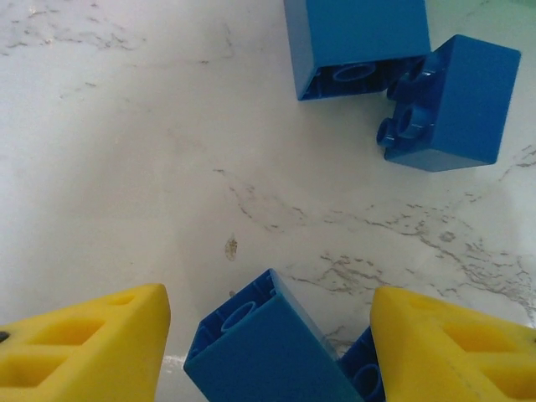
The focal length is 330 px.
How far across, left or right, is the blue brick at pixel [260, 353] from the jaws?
2 mm left
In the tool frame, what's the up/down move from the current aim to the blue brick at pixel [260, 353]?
3 mm down
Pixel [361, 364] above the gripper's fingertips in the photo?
no
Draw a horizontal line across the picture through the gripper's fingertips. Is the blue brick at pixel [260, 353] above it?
no
